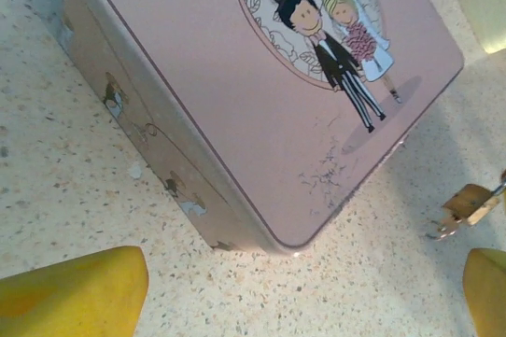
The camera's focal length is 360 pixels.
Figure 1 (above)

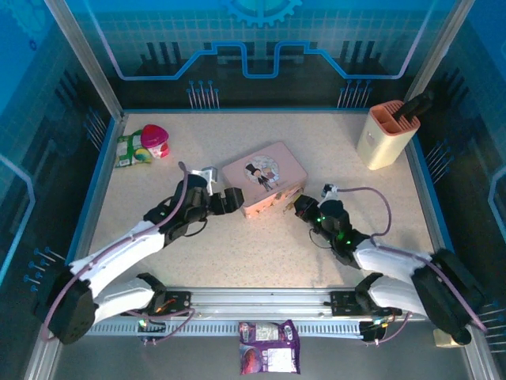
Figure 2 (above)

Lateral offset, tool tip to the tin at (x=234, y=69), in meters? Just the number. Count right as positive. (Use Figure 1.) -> -0.034
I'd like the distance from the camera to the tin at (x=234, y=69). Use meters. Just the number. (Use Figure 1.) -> 0.176
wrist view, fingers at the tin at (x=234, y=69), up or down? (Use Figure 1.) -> up
